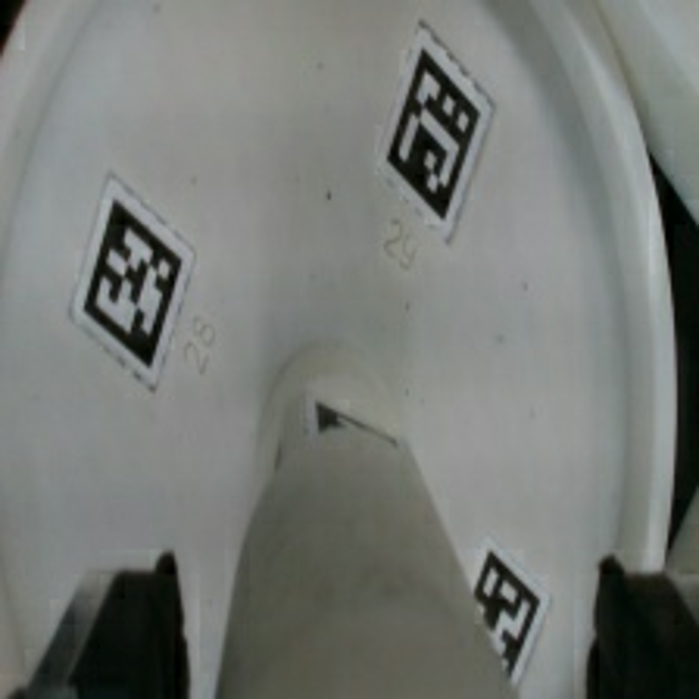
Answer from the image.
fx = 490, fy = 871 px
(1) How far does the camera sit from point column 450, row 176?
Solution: ~14.3 cm
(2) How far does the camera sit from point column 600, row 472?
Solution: ~15.7 cm
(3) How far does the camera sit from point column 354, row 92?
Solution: ~13.7 cm
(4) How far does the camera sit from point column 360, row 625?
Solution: ~5.3 cm
